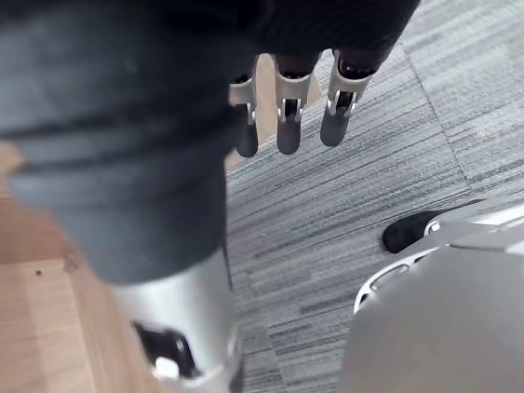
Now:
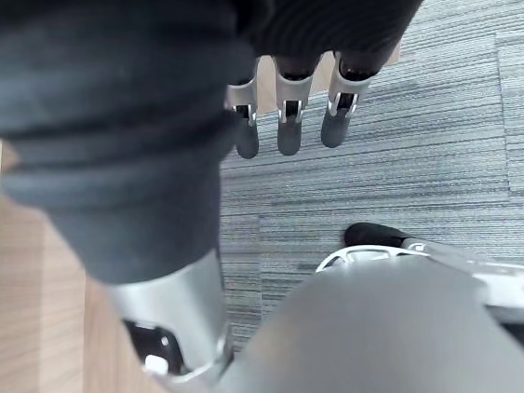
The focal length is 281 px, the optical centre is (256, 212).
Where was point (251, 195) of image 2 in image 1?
[233, 253]
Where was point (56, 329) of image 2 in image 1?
out of view
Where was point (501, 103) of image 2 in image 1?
[429, 103]
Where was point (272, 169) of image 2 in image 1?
[245, 222]
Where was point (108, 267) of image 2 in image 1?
on the gripper
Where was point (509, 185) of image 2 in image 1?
[464, 174]
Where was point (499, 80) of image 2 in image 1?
[419, 83]
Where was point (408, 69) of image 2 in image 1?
hidden
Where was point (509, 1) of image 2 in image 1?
hidden
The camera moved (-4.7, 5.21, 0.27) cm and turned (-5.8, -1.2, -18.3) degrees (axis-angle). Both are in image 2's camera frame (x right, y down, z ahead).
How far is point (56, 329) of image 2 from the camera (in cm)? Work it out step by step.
Match in image 1: out of view, so can't triangulate
Depth ~ 68.5 cm
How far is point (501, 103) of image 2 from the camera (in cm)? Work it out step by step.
Match in image 1: (429, 103)
Lens distortion: small
Without the rotation = (429, 103) rotated by (5.8, 1.2, 18.3) degrees = (475, 133)
Disparity in y = 133 - 103 = 30 px
Pixels from centre = 133 - 212 = -79 px
Depth = (focal length * move down - pixels from centre * move ahead) / disparity = (281 * 5.21 - (-79) * 0.27) / 30 = (1464.01 - (-21.33)) / 30 = 1485.34 / 30 = 49.5 cm
